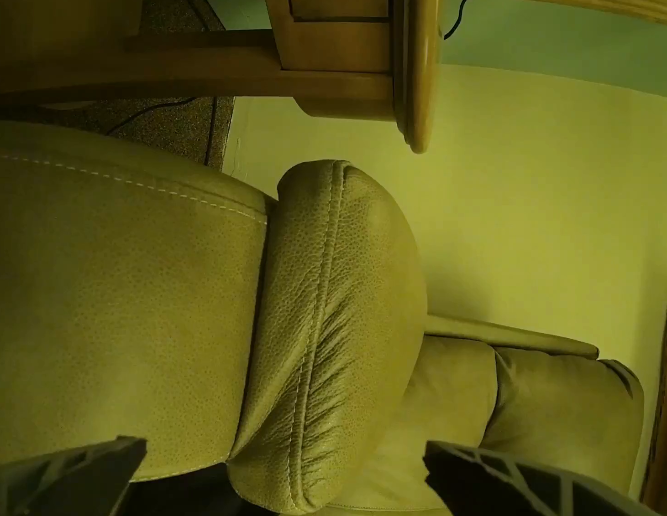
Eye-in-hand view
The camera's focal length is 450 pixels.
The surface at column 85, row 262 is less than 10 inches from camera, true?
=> yes
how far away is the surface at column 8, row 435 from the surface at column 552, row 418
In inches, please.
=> roughly 28.2 inches
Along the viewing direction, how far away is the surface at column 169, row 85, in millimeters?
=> roughly 437 millimeters
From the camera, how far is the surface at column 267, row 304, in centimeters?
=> roughly 20.3 centimeters
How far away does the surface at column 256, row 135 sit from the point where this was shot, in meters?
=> roughly 1.369 meters
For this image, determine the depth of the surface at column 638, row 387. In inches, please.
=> roughly 28.3 inches
